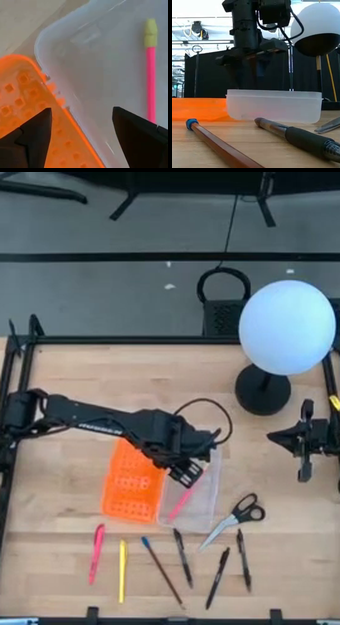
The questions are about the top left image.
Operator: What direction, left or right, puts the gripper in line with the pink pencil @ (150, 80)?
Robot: right
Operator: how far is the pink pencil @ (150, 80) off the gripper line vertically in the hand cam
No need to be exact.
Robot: up 1 centimetre
